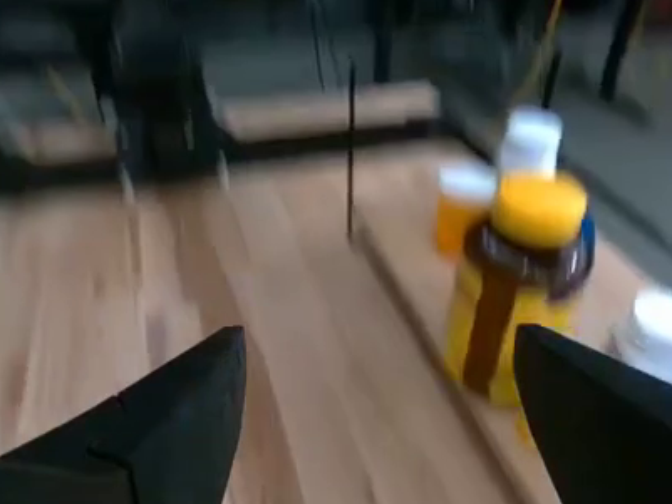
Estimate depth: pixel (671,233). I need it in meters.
Its depth is about 1.94 meters.
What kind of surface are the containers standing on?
A light wooden surface
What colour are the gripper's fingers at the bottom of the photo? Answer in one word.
Black
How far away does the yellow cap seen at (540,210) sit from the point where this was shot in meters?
0.27 meters from the camera.
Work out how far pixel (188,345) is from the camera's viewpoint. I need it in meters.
Close to 0.43 meters.
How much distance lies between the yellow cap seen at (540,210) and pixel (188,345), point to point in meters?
I'd say 0.29 meters.
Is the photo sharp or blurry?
The photo is blurry, with no crisp detail on the objects or the background.
